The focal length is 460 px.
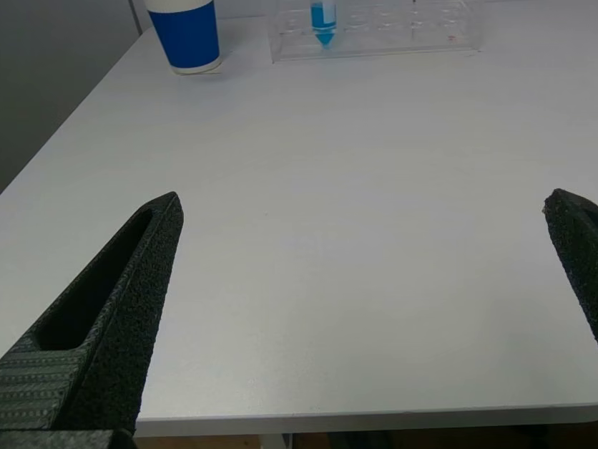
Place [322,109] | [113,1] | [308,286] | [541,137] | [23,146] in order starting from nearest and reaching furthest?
[308,286], [541,137], [322,109], [113,1], [23,146]

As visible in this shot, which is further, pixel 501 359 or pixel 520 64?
pixel 520 64

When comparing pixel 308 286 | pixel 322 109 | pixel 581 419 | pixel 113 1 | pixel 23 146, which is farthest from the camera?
pixel 23 146

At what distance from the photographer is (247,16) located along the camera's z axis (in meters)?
0.684

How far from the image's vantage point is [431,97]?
426mm

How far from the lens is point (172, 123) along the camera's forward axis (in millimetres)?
446

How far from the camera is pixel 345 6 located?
57.6 centimetres

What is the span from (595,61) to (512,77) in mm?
97

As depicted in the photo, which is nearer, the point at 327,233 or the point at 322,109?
the point at 327,233

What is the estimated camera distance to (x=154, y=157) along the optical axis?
1.320ft

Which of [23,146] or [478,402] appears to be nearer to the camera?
[478,402]

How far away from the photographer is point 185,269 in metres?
0.298

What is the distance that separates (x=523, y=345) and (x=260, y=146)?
0.259 metres

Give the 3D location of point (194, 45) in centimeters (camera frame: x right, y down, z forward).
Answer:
(-11.2, -19.4, 50.7)

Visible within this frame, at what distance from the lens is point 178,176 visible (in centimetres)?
37.7

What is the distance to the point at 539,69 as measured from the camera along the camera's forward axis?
0.448m

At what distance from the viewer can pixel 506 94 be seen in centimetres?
41.5

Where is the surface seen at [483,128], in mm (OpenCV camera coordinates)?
(156, -81, 377)

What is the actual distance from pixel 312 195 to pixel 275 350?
0.131 metres

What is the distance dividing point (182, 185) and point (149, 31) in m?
0.406

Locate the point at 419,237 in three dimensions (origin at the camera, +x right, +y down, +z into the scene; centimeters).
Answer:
(7.8, 0.8, 29.2)

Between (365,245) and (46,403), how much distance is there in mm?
240

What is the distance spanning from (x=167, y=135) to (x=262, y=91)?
0.364 ft
